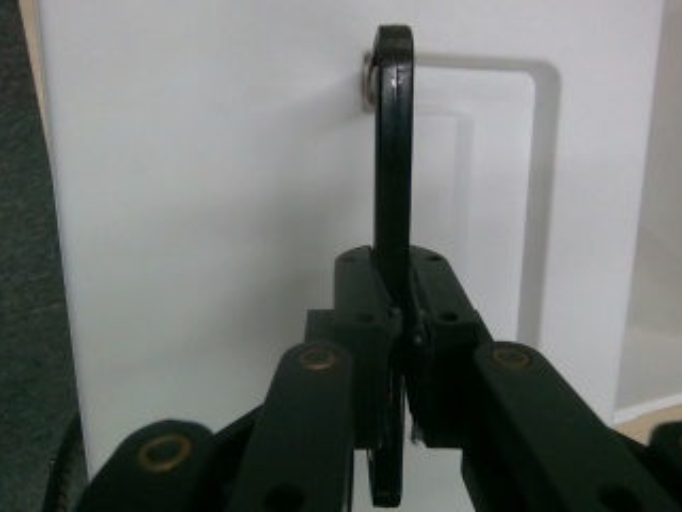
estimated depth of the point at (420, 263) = 10.4 centimetres
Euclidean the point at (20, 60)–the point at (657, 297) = 102.1 centimetres
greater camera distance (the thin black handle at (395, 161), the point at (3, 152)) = The point at (3, 152)
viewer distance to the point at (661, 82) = 31.9 centimetres
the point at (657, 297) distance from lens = 33.9 centimetres
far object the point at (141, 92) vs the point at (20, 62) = The point at (20, 62)
